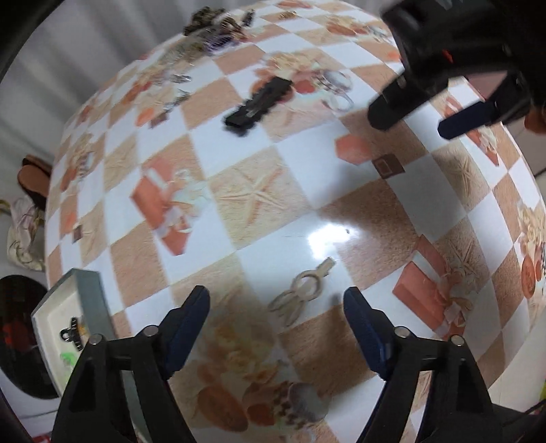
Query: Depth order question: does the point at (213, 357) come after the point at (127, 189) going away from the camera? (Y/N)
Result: N
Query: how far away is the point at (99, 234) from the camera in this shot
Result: The depth is 0.173 meters.
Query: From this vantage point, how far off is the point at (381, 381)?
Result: Close to 0.115 meters.
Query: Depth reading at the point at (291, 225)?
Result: Somewhere near 0.149 meters.
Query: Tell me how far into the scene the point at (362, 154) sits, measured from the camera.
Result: Roughly 0.154 meters from the viewpoint.
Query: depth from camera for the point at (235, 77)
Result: I'd say 0.194 meters.
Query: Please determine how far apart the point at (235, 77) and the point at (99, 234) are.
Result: Just about 0.238 meters.
